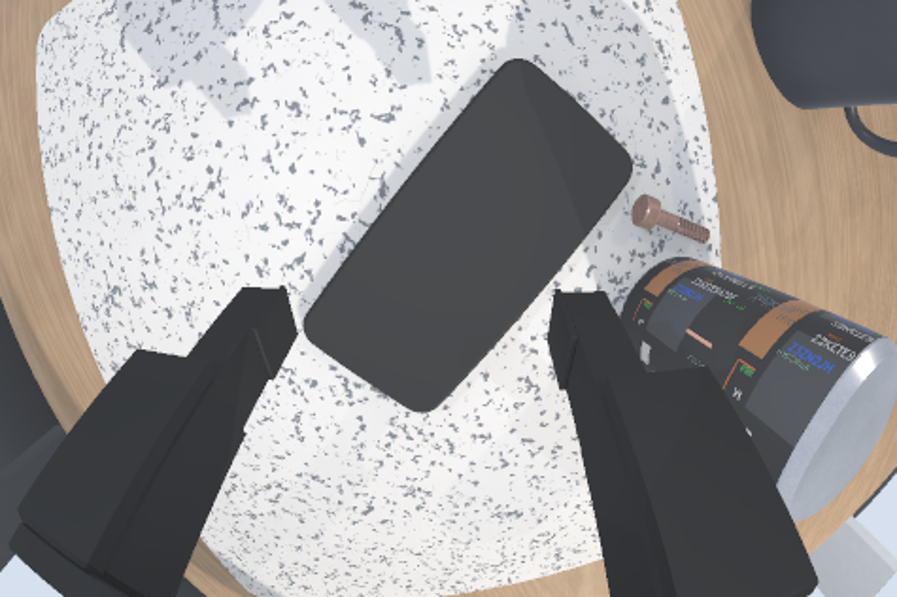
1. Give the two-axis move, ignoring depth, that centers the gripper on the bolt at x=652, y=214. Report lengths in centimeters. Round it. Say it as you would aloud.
Right nine centimetres; up zero centimetres.
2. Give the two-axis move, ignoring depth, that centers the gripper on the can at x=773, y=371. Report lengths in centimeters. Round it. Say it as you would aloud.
Right ten centimetres; down one centimetre.
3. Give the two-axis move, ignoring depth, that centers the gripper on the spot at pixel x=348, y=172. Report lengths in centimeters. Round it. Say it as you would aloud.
Left four centimetres; up one centimetre.
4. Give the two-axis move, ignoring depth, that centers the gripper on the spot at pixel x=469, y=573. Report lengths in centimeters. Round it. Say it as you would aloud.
Right two centimetres; down twenty-four centimetres.
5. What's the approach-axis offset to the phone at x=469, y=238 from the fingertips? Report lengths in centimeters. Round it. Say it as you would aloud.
Seven centimetres.
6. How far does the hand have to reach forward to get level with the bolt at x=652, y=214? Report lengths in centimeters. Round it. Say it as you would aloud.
Seven centimetres.
